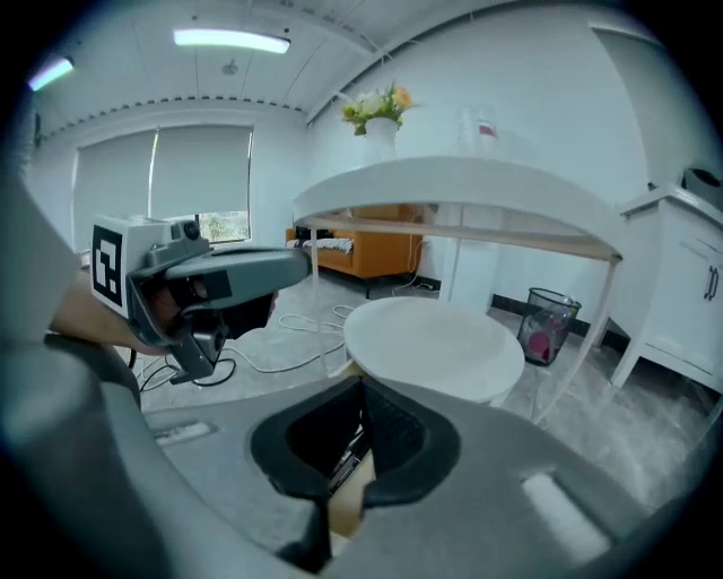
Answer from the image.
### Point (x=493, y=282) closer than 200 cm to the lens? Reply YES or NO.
YES

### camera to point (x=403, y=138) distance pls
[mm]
1312 mm

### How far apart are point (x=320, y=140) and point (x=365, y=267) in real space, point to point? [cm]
284.7 cm

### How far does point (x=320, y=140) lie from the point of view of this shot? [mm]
2353 mm

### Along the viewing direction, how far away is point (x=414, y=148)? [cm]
127.2 cm

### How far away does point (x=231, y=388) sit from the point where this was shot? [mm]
399 mm

